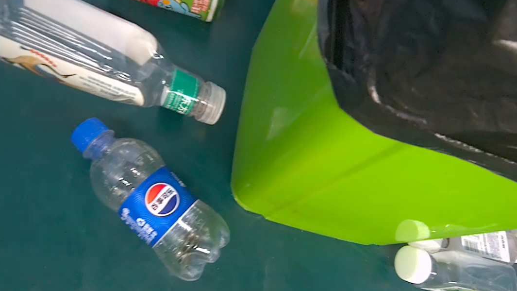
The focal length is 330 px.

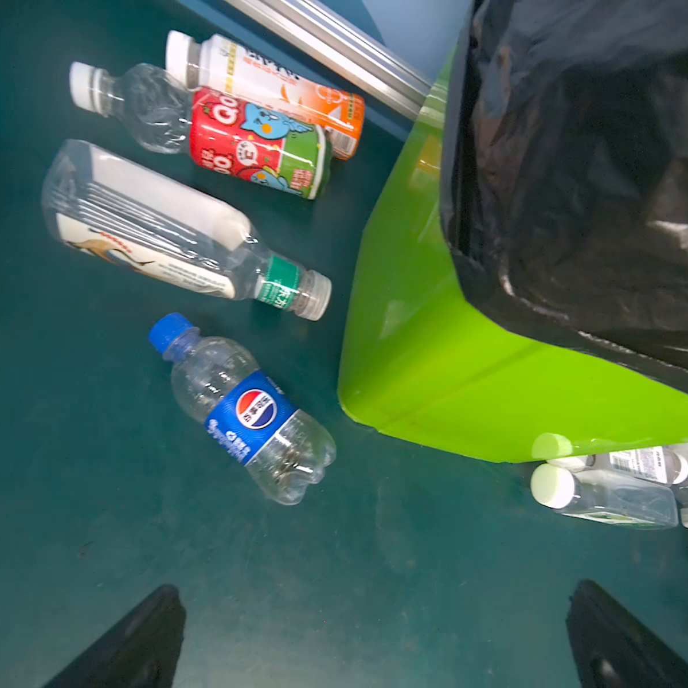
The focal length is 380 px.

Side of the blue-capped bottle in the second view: left.
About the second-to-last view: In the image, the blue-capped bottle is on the left.
